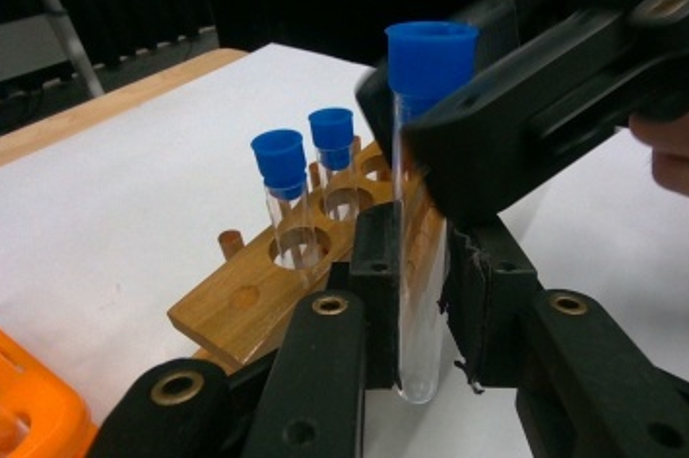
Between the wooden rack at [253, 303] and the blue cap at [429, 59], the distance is 10 cm.
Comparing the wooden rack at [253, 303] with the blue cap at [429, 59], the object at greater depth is the wooden rack.
